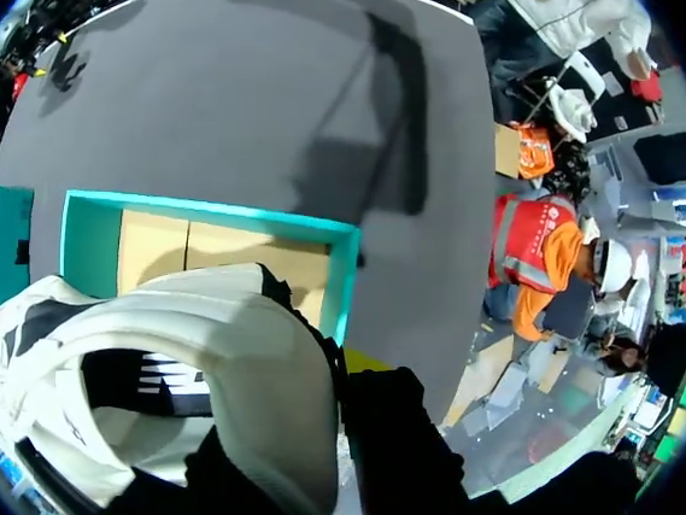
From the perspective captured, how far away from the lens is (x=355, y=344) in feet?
1.249

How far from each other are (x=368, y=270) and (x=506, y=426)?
2326 millimetres

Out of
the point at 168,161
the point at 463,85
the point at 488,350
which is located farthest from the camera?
the point at 488,350

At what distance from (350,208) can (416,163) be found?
134 mm

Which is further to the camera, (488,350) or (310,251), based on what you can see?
(488,350)

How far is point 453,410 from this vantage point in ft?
4.277

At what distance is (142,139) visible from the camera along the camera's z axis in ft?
0.991

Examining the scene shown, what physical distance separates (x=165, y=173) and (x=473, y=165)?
0.521 meters

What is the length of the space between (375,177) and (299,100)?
0.569 feet

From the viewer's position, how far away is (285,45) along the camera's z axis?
0.329 metres

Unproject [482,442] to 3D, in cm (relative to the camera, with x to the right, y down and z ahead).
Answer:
(117.3, 152.6, 145.7)

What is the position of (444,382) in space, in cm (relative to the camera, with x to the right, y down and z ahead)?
(19.3, 23.7, 41.5)

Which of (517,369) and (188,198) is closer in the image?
(188,198)

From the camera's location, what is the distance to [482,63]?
39.2 cm

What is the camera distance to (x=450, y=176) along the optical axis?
0.389 metres

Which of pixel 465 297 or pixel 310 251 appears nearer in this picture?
pixel 310 251

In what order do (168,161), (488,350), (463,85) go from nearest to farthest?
(168,161) < (463,85) < (488,350)

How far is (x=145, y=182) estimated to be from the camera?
0.310 meters

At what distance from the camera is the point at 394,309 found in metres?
0.387

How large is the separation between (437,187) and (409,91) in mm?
182

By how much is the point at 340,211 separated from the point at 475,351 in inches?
54.01

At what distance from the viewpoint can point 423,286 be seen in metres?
0.393

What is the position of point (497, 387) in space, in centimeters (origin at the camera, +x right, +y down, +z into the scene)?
(104.3, 87.5, 132.1)
